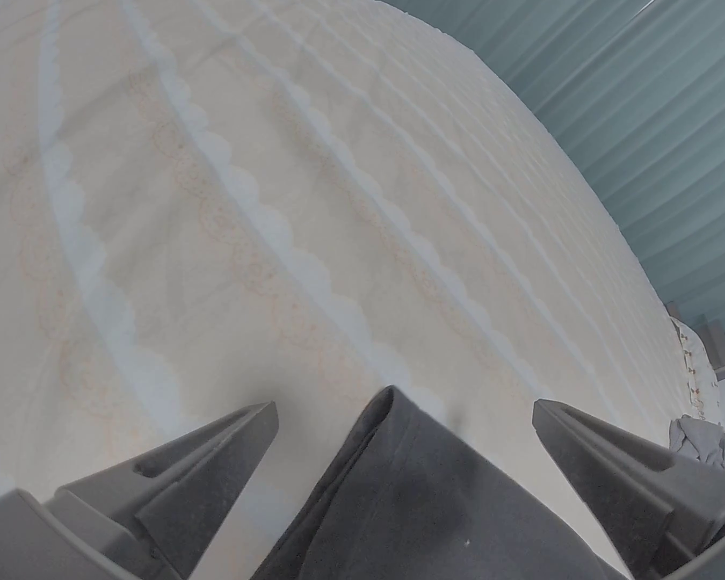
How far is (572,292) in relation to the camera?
0.27 metres

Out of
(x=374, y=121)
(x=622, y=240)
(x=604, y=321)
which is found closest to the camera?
(x=374, y=121)

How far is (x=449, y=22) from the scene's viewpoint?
1.03 m

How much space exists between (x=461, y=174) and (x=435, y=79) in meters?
0.24

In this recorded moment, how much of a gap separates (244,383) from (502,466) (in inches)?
5.53

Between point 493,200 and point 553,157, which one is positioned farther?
point 553,157

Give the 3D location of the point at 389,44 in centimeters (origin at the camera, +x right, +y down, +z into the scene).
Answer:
(3.0, -37.5, 33.4)

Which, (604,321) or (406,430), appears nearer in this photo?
(406,430)

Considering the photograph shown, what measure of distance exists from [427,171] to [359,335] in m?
0.16

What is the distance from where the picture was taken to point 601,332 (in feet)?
0.88

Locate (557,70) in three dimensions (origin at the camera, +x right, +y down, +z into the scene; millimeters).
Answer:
(868, -1015, 857)

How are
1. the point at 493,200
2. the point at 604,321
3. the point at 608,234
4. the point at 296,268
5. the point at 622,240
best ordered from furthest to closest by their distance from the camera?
1. the point at 622,240
2. the point at 608,234
3. the point at 604,321
4. the point at 493,200
5. the point at 296,268

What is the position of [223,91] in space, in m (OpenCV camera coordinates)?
(-0.092, -0.122, 0.144)

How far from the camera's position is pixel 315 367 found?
113mm

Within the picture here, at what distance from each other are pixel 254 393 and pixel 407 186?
0.531 ft

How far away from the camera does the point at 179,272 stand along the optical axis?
101 mm

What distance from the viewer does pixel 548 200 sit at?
36.4 cm

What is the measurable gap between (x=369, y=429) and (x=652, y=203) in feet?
5.26

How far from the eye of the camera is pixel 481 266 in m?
0.19

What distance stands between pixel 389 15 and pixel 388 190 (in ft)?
2.00

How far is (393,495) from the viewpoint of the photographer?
9.0 centimetres

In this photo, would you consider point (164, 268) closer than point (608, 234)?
Yes

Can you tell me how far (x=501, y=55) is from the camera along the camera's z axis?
0.98 m
